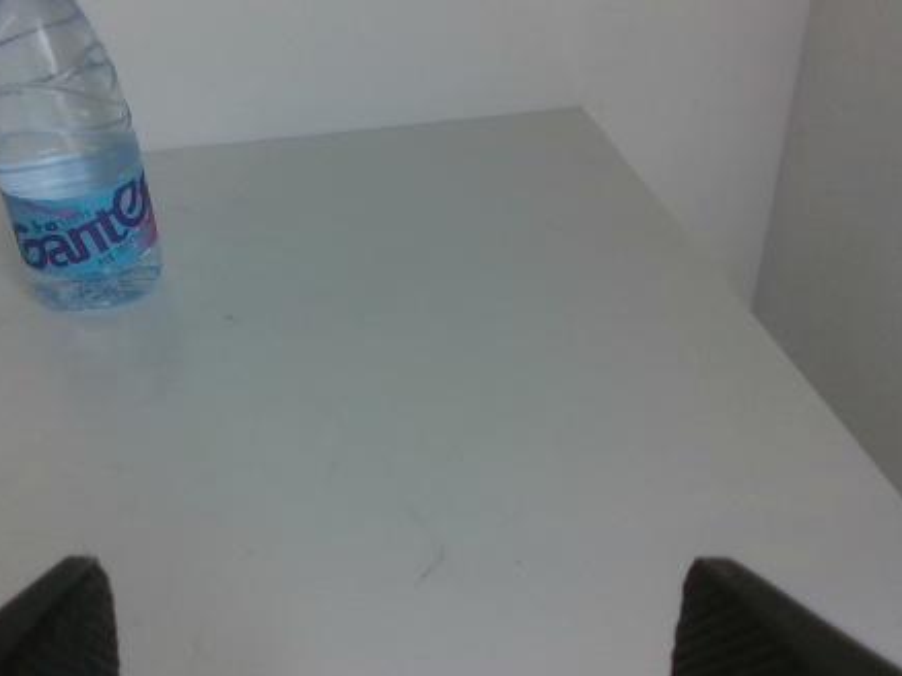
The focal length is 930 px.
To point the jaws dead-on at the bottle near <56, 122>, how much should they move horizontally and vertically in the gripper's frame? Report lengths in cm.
Go 13.4 cm to the left and 3.5 cm up.
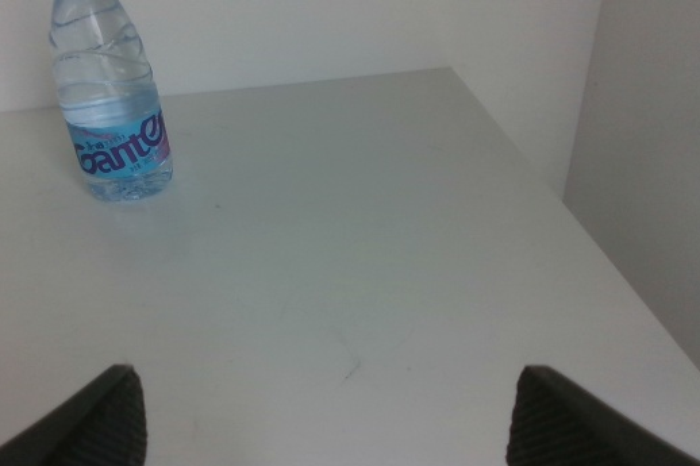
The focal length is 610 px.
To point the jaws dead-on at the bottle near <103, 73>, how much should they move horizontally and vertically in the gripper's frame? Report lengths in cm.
Go 13.5 cm to the left and 3.9 cm up.
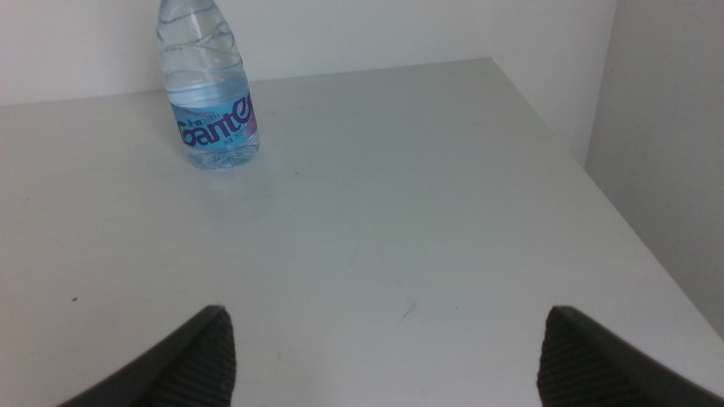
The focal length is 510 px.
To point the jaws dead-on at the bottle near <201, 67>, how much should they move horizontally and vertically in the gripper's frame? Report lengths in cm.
Go 13.4 cm to the left and 3.5 cm up.
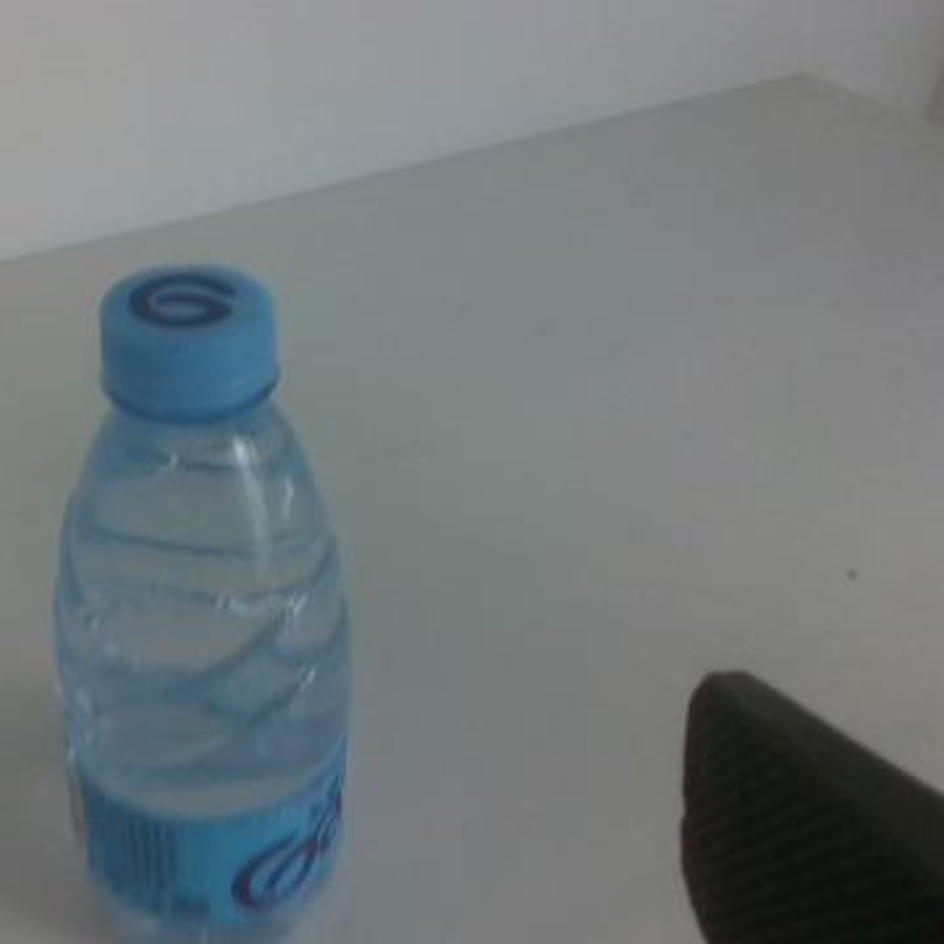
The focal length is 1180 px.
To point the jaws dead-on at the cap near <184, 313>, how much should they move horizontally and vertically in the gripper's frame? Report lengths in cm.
Go 2.4 cm to the left and 1.8 cm up.
